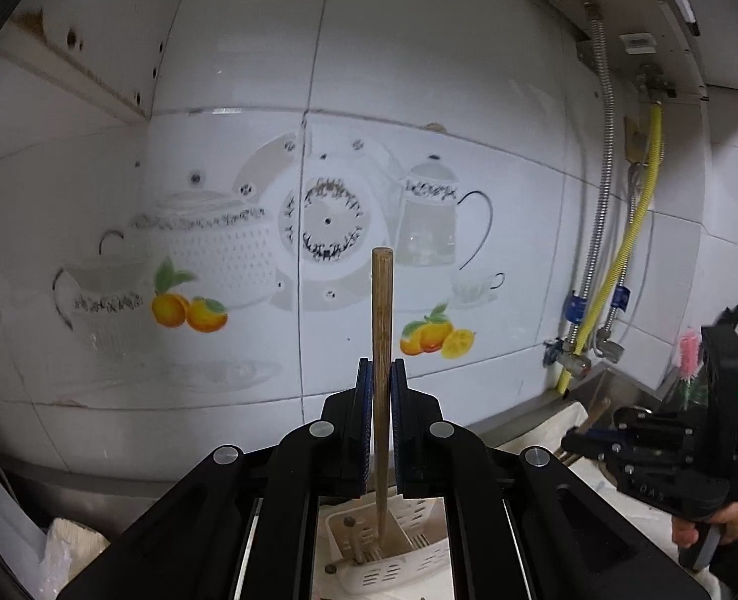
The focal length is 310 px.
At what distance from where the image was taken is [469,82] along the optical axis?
0.237 meters

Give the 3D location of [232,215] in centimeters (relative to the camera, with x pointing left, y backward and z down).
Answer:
(10.1, -20.8, -6.2)

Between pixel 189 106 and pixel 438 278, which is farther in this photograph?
pixel 438 278

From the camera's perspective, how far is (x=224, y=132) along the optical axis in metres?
0.184

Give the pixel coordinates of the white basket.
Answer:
(393,563)

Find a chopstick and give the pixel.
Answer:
(380, 316)

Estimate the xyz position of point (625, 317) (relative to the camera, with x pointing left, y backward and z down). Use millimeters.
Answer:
(-548, -496, 43)

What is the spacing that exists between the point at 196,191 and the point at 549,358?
1.647 feet

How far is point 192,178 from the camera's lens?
186 millimetres

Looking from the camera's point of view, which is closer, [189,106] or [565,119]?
[189,106]

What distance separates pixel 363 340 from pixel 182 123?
242 millimetres

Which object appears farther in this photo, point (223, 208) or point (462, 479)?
point (223, 208)

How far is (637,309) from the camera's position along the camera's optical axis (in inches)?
17.98

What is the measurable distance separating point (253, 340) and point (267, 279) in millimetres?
54

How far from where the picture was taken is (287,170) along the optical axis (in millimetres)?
212

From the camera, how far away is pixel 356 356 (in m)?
0.291

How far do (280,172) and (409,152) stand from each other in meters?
0.110

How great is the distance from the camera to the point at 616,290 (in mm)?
410

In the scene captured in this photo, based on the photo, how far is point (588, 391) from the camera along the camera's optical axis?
0.522m

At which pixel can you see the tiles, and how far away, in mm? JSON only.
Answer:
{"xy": [429, 90], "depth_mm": 227}
